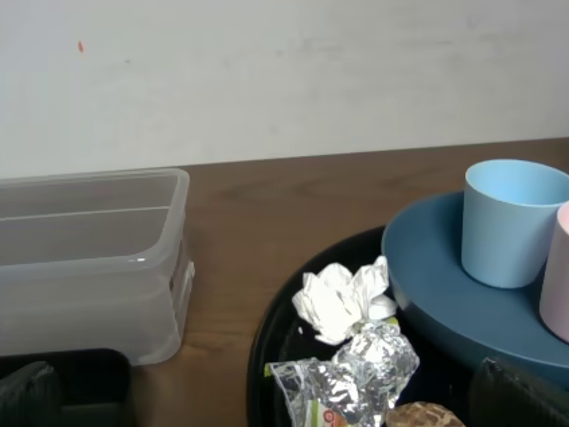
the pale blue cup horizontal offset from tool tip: right 20.1 cm
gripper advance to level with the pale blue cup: 25.3 cm
